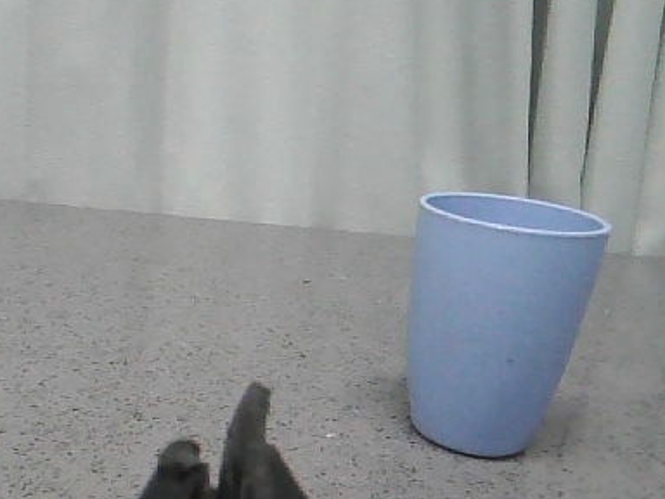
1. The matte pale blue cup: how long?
12.2 centimetres
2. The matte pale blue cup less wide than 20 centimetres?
yes
